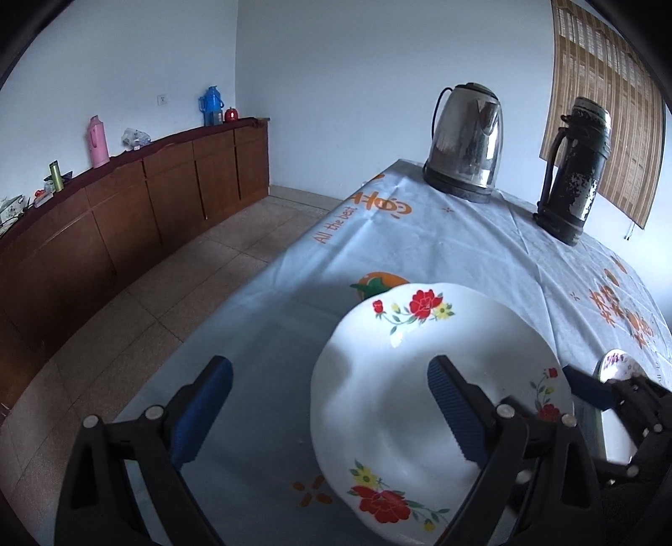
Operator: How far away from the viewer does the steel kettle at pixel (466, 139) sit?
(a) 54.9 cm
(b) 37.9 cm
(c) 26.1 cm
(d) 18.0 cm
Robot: (b)
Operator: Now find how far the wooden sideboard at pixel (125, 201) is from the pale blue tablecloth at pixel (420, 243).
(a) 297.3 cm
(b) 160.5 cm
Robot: (b)
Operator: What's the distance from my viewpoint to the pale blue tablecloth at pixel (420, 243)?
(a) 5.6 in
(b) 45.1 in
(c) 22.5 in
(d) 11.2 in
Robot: (d)
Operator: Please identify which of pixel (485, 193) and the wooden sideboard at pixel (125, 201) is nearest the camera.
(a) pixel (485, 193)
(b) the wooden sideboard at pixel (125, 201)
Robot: (a)
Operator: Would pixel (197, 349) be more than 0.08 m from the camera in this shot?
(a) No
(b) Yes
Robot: (b)
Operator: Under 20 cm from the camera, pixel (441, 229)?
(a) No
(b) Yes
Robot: (a)
